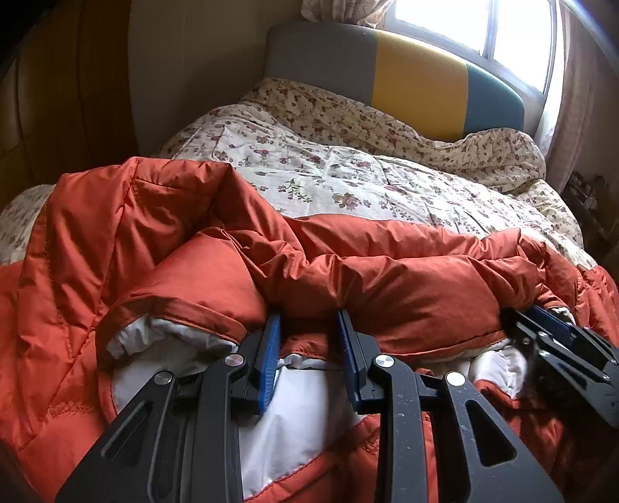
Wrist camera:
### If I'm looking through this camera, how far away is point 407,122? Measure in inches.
26.7 in

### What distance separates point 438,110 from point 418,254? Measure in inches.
32.5 in

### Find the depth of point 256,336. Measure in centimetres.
9.1 cm

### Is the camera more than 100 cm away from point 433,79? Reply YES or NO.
NO

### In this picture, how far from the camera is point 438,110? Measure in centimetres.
64.1 cm

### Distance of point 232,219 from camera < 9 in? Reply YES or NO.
YES

